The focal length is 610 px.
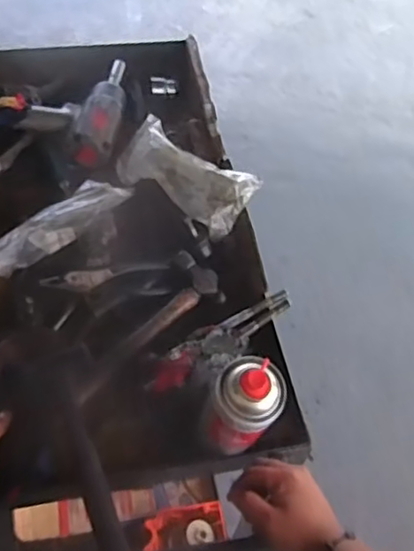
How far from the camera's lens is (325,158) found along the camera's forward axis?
203.3cm

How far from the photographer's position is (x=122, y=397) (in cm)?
74.4

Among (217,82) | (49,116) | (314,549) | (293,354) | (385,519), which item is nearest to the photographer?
(314,549)

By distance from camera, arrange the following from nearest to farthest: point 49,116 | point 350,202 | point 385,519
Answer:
point 49,116 < point 385,519 < point 350,202

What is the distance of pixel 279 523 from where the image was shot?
613 millimetres

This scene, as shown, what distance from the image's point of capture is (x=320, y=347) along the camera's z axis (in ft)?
5.608

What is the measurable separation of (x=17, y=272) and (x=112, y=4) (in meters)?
2.102

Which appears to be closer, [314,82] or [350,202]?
[350,202]

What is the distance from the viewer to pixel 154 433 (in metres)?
0.748

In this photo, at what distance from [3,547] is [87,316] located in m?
0.734

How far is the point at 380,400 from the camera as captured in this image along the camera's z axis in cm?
163.8

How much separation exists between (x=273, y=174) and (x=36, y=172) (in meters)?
1.135

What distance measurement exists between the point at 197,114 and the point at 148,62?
137mm

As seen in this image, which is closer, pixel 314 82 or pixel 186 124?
pixel 186 124

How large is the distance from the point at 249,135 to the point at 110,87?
3.725 feet

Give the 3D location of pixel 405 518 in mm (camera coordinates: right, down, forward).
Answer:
(459, 562, 1461)

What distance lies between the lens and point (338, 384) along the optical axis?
1.667 m

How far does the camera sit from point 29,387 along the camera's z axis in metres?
0.665

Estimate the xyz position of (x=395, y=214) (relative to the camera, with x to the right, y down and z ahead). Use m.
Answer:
(0.605, -0.197, 1.970)

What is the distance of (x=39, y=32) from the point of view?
2465 mm

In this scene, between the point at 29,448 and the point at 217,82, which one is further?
the point at 217,82

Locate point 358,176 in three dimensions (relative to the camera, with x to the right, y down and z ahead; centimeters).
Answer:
(50.0, -32.8, 201.5)

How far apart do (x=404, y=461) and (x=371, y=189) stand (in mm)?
866
